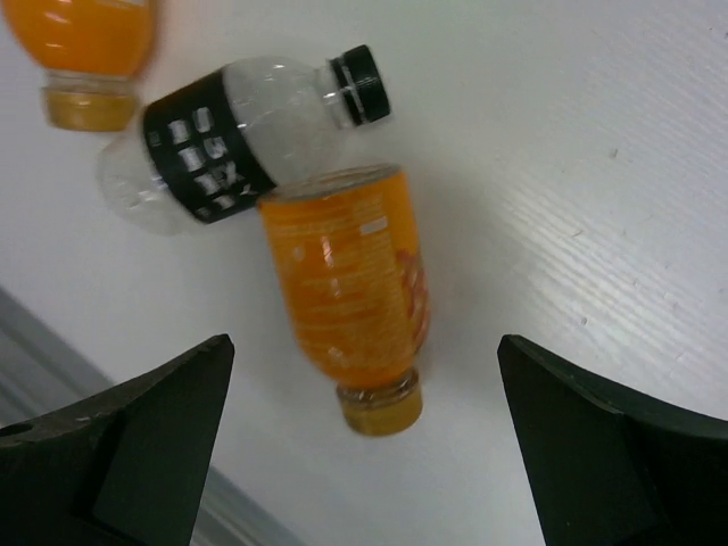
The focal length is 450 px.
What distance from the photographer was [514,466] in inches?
9.02

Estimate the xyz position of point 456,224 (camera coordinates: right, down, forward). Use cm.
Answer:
(4.3, -2.5, 22.1)

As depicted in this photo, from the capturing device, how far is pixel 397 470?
243 mm

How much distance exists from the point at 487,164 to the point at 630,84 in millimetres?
70

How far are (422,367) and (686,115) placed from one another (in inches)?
6.61

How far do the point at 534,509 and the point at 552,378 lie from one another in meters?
0.163

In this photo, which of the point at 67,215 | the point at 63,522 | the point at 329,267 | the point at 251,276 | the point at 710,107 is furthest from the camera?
the point at 67,215

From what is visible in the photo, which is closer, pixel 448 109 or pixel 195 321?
pixel 448 109

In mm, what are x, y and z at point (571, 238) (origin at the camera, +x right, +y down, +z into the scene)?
(96, -18, 211)

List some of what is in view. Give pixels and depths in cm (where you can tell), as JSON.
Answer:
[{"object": "black-capped clear bottle", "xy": [228, 142]}, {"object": "orange bottle", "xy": [347, 290], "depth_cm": 16.8}]

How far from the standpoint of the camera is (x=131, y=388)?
99 millimetres

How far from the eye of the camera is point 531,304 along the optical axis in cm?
21.8

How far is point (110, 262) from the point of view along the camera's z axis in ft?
0.880

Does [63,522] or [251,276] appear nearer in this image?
[63,522]

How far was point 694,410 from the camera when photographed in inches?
8.18

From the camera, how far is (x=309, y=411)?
0.820ft

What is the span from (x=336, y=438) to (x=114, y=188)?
0.168 metres

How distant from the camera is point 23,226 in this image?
280 millimetres
